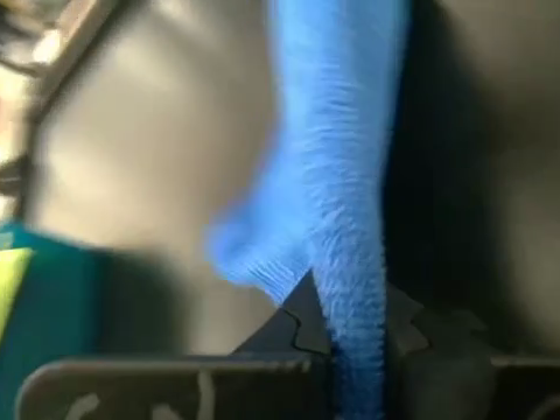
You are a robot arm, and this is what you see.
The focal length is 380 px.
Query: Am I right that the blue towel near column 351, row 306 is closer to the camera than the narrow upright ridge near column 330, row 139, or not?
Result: yes
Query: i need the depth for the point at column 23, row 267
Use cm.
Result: ~27.3 cm
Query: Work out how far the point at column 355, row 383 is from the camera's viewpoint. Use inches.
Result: ~2.7 in
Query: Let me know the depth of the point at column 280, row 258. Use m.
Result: ~0.163 m
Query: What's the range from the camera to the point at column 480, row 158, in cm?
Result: ~12.1 cm
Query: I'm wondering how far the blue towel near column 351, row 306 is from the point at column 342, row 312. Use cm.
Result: ~0.2 cm
